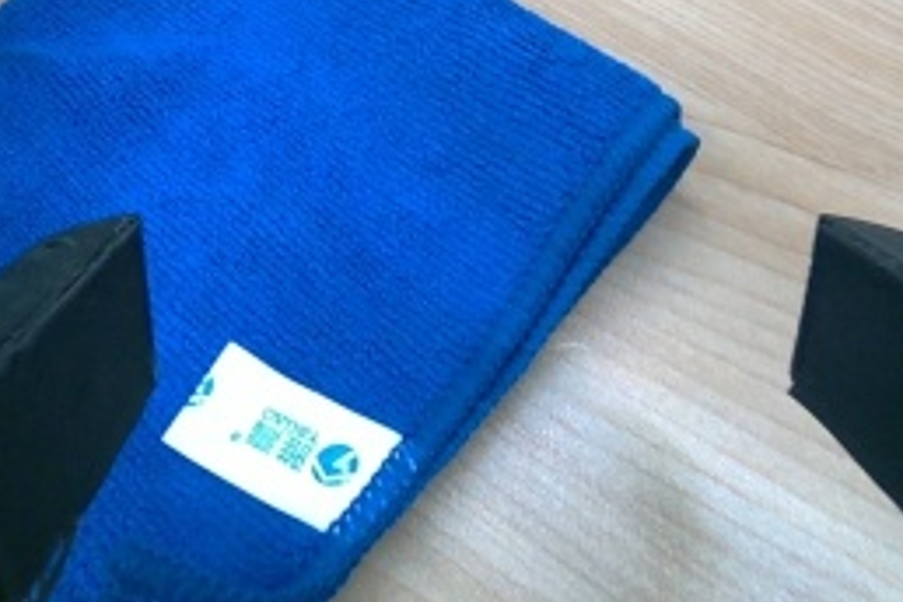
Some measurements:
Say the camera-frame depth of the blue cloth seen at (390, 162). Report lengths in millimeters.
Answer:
The camera is 156 millimeters from the blue cloth seen at (390, 162).
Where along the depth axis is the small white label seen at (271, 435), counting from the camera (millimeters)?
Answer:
133 millimeters, roughly.
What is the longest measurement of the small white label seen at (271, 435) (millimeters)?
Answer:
Roughly 34 millimeters at its longest.
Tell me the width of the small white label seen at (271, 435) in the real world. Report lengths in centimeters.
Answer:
I'd say 1.9 centimeters.
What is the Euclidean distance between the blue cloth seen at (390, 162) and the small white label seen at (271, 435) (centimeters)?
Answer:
Looks like 5.8 centimeters.
